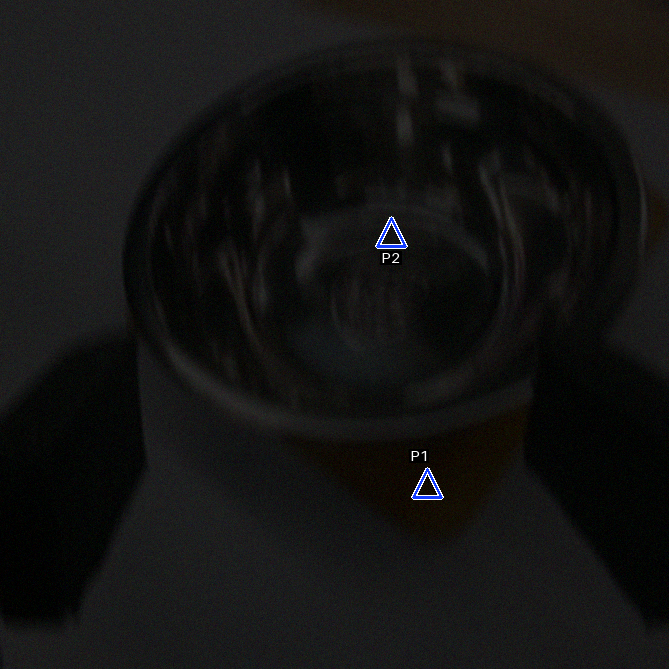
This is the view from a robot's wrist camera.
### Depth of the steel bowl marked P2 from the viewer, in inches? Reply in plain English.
Around 8.3 inches.

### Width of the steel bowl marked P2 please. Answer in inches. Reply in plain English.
I'd say 5.3 inches.

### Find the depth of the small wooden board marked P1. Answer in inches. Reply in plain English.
Depth: 6.6 inches.

